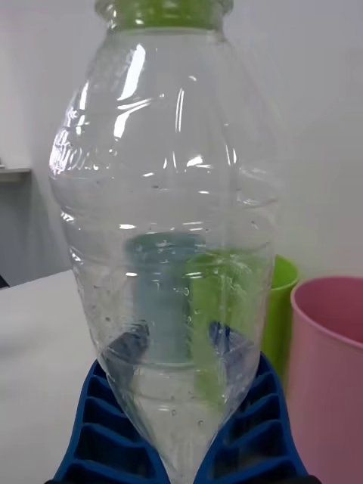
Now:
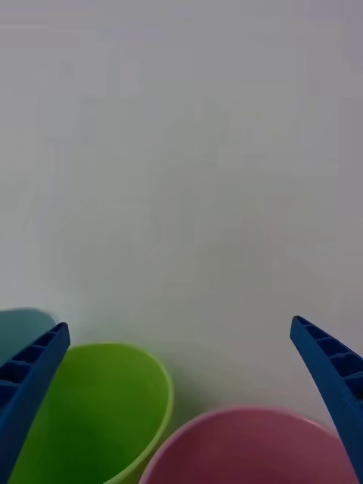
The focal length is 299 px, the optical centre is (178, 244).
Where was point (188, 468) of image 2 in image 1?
[313, 305]
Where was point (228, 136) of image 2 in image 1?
[349, 113]
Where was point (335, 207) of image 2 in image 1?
out of view
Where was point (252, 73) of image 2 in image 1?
out of view
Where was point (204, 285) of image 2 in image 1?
[316, 219]
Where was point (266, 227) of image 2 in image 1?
out of view
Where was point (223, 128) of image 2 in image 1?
[346, 108]
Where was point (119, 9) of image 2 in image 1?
[280, 28]
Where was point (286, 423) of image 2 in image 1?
out of view
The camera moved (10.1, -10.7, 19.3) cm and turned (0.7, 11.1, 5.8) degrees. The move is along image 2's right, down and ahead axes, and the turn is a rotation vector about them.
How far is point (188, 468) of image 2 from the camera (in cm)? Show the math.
In image 1: (313, 305)
Lens distortion: too large to triangulate
Estimated depth ≈ 23.6 cm
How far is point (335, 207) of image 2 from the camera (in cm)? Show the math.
In image 1: out of view, so can't triangulate
Estimated depth ≈ 31.3 cm
